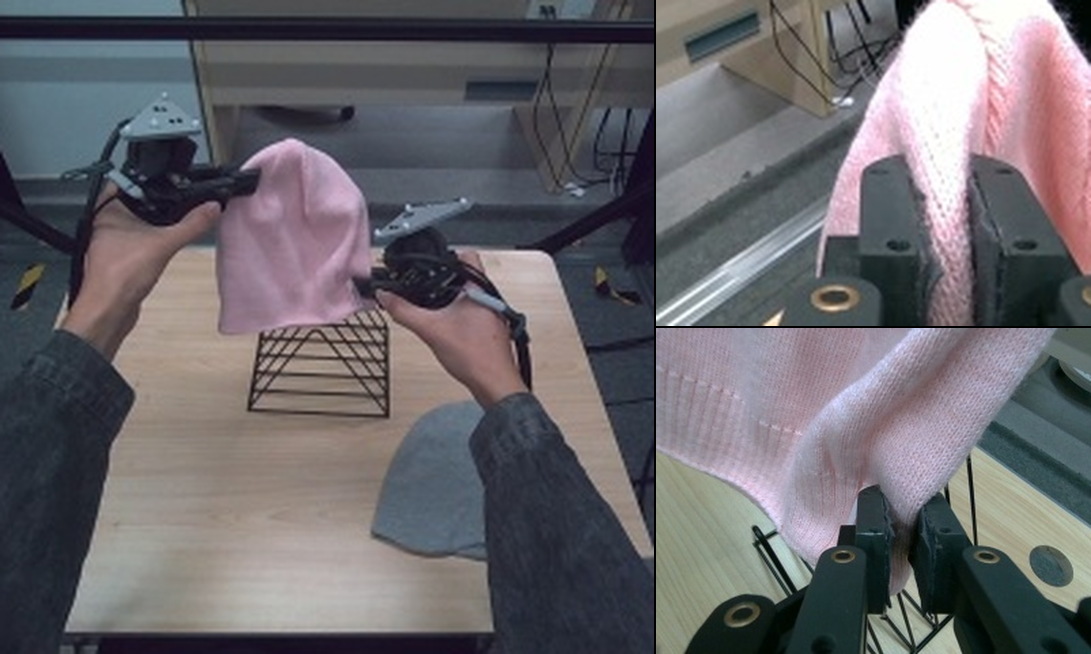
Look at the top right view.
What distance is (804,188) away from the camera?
154.0cm

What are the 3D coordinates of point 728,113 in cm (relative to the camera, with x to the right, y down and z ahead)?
(-45.6, -15.8, 185.3)

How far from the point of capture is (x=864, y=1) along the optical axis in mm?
2367

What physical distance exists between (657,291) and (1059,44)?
4.332 feet

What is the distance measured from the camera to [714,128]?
1784 millimetres

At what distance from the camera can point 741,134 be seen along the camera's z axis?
175.8cm

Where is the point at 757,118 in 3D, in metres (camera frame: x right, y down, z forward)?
(-0.354, -0.138, 1.815)

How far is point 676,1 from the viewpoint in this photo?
132.6 cm

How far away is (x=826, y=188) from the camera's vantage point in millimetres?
1535

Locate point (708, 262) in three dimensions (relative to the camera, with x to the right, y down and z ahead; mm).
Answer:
(-380, 230, 1360)

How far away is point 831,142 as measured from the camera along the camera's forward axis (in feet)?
5.576

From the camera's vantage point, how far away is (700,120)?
1.825 metres

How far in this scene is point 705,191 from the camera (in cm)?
155.6

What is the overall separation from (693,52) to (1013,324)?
4.707 feet

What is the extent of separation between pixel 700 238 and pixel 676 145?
1.362 ft
